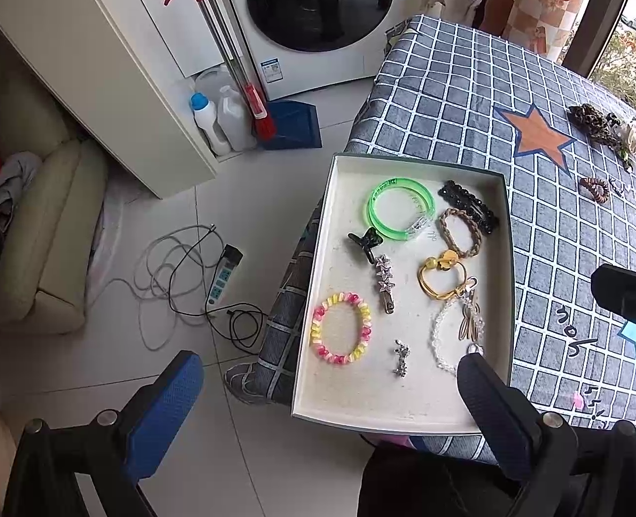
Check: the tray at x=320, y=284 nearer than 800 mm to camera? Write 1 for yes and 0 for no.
1
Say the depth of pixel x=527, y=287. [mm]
296 mm.
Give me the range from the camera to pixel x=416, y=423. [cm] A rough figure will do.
27 cm.
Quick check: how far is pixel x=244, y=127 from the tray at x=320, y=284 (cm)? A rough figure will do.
90 cm.
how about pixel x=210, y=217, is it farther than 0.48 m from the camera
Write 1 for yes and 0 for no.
1
